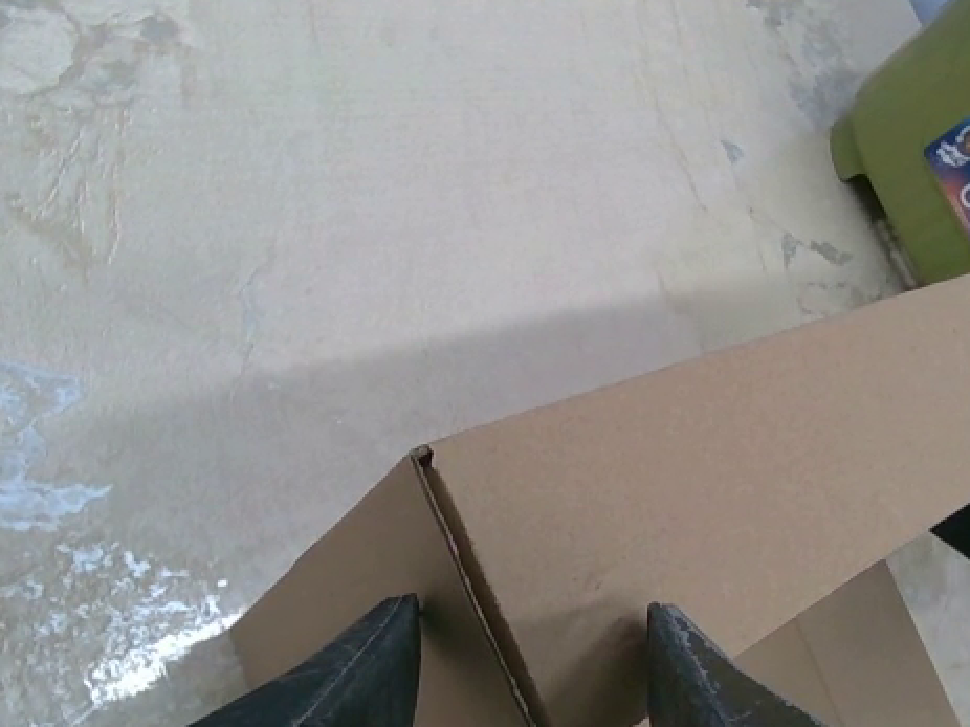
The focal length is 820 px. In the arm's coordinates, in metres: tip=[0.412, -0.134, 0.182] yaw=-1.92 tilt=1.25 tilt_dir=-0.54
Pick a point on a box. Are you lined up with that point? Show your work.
Box: at (725, 485)
Spot straight below the gripper: (529, 617)
Gap right in the picture ≈ 0.041 m
Gap up in the picture ≈ 0.030 m
Picture right, in the arm's axes = (cos(yaw), sin(yaw)) = (cos(-1.92), sin(-1.92)) = (-0.342, -0.940)
Picture up, in the arm's axes = (-sin(yaw), cos(yaw)) = (0.940, -0.342)
Move = gap right × picture right + gap up × picture up = 0.041 × (-0.342, -0.940) + 0.030 × (0.940, -0.342) = (0.014, -0.049) m
New position = tip + move = (0.412, -0.134) + (0.014, -0.049) = (0.426, -0.183) m
Distance to move = √(0.014² + (-0.049)²) = 0.051 m
Lined up (within 0.02 m)? 0.051 ≥ 0.02, so no
